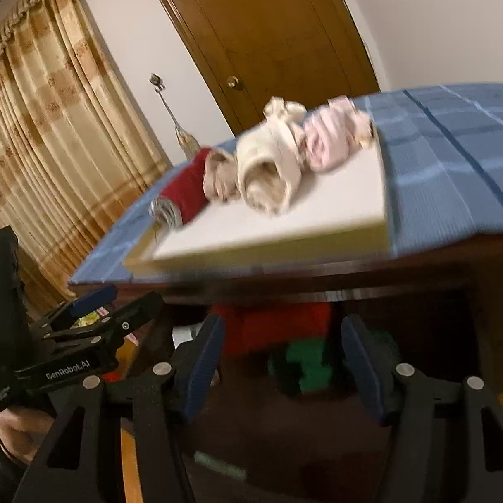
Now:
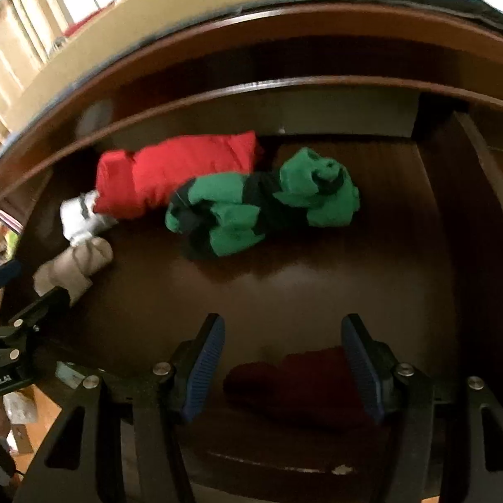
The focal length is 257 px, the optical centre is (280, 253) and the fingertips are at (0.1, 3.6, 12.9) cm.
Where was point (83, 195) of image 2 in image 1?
[193, 328]
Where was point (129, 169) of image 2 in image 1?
[237, 325]
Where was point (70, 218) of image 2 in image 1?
[179, 338]
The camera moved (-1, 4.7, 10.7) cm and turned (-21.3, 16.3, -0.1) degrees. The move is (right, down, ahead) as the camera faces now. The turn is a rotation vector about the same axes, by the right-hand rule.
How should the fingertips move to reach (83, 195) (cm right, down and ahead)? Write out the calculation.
In image 1: (193, 328)
Lens distortion: too large to triangulate
Depth ~ 21.1 cm
Right of the camera ~ -21.3 cm
Down from the camera ~ -6.3 cm
Offset = (right, down, depth) - fingertips = (-21.3, -6.3, 21.1) - (0.1, 3.6, 12.9) = (-21.4, -9.9, 8.2) cm
Is that point where the fingertips would close? no
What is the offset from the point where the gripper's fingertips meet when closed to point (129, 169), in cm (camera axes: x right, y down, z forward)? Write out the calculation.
In image 1: (237, 325)
Lens distortion: too large to triangulate
Depth ~ 17.4 cm
Right of the camera ~ -12.3 cm
Down from the camera ~ -6.8 cm
Offset = (right, down, depth) - fingertips = (-12.3, -6.8, 17.4) - (0.1, 3.6, 12.9) = (-12.4, -10.4, 4.5) cm
Is that point where the fingertips would close? no
